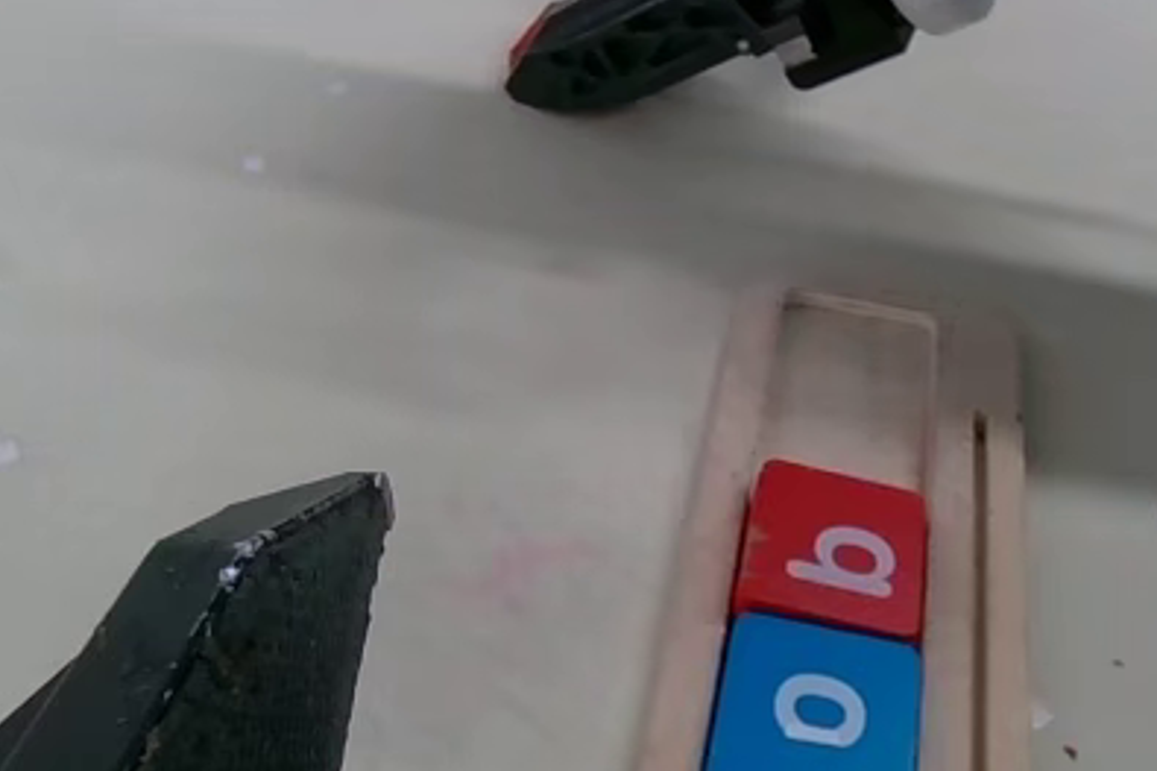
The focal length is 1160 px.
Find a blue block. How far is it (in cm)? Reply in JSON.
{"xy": [812, 749], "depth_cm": 16.3}
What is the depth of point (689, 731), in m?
0.17
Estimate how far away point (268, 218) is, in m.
0.23
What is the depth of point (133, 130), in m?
0.24
